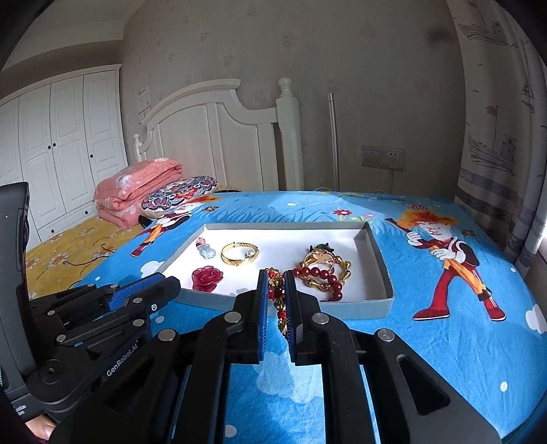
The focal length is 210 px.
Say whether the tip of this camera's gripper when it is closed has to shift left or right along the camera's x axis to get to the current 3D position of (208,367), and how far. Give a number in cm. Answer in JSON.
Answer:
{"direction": "left", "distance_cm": 2.0}

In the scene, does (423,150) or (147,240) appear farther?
(423,150)

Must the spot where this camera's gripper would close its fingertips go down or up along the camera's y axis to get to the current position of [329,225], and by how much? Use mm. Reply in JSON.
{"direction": "up", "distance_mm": 37}

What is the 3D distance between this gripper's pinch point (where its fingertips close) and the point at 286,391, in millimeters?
103

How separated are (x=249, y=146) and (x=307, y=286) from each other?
86.6cm

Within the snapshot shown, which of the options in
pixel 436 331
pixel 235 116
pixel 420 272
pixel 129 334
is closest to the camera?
pixel 129 334

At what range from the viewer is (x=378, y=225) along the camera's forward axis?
0.372 m

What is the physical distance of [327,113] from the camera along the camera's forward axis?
0.765m

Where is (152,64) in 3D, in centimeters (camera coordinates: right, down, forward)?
(-99.1, -131.1, 111.0)

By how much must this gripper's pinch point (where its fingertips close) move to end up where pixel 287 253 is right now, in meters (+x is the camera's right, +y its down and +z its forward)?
(0.017, 0.005, 0.190)

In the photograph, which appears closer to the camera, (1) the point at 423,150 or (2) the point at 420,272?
(2) the point at 420,272

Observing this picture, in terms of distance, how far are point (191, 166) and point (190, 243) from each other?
1.049 meters

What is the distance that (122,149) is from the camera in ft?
5.647

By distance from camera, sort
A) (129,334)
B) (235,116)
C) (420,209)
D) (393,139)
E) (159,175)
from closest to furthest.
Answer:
(129,334) → (420,209) → (393,139) → (235,116) → (159,175)

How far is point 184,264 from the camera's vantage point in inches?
12.15

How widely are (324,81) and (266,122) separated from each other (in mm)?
320

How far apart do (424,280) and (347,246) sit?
132 mm

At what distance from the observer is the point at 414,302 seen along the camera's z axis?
196mm

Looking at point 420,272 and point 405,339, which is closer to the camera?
point 405,339

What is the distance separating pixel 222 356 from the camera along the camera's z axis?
2.13 inches

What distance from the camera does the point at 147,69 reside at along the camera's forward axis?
1160 millimetres

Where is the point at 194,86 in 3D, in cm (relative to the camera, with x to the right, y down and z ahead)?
(-45.1, -77.4, 92.1)

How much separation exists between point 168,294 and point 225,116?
3.386 ft

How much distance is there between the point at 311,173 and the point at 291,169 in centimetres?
9.7

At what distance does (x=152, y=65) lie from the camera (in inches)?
43.89

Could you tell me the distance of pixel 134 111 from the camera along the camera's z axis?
1.442 metres

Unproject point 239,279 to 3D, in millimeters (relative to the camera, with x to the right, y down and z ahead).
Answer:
(-48, 72, 278)
